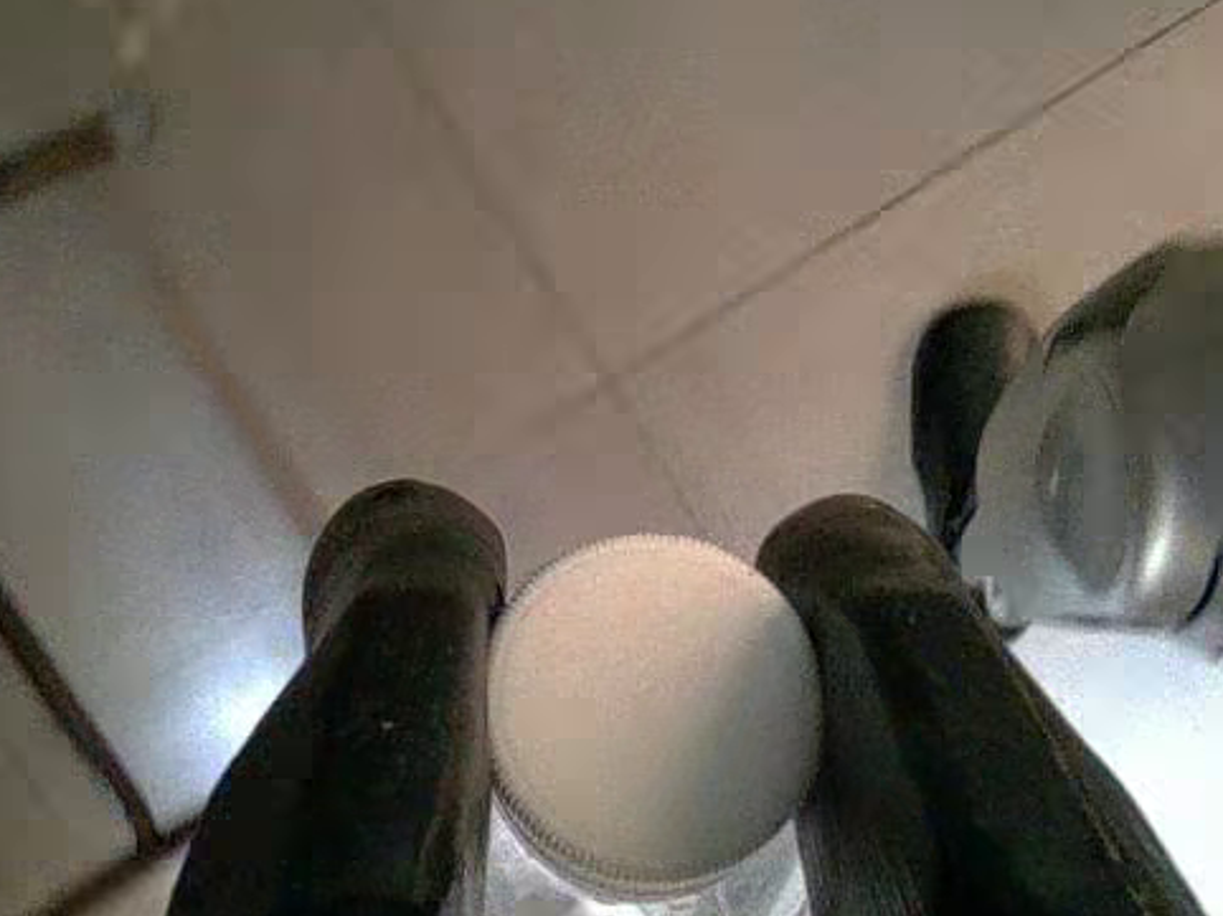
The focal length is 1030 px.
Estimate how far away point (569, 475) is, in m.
0.666
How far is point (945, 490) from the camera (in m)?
0.568
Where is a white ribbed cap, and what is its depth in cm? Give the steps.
Pixel: (653, 691)
Endpoints: (655, 536), (655, 894)
Apparent size = 894 - 536 = 358 px
Real size ≈ 2.8 cm
Distance from the camera = focal length · real size / apparent size = 1030 · 2.8 / 358 = 8.1 cm
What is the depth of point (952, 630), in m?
0.073
